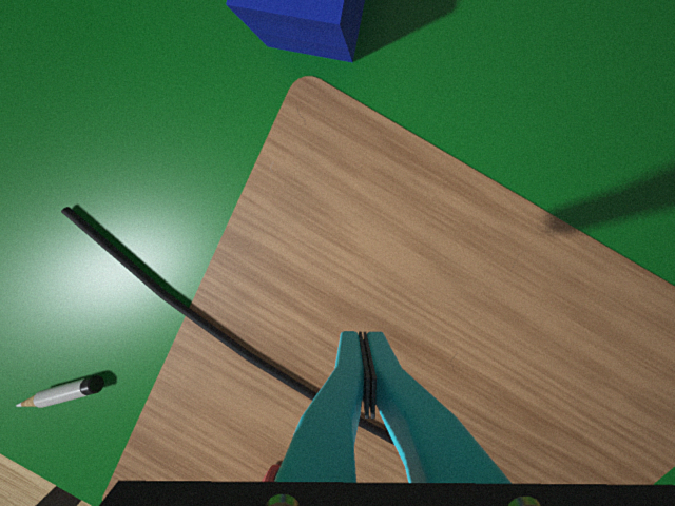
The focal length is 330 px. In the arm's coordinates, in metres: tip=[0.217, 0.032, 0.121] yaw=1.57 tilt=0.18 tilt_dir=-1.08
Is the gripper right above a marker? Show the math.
Marker: at (65, 392)
Where the gripper would land: (373, 272)
Error right in the picture ~ -0.234 m
Error up in the picture ~ -0.108 m
Picture right, in the arm's axes = (cos(yaw), sin(yaw)) = (cos(1.57), sin(1.57)) = (0.001, 1.000)
Picture up, in the arm's axes = (-sin(yaw), cos(yaw)) = (-1.000, 0.001)
Move = error right * picture right + error up * picture up = -0.234 * (0.001, 1.000) + (-0.108) * (-1.000, 0.001) = (0.108, -0.234) m
New position = tip + move = (0.217, 0.032) + (0.108, -0.234) = (0.325, -0.202) m
Distance to move = sqrt(0.108**2 + (-0.234)**2) = 0.258 m
Lined up (within 0.02 m)? 0.258 >= 0.02, so no
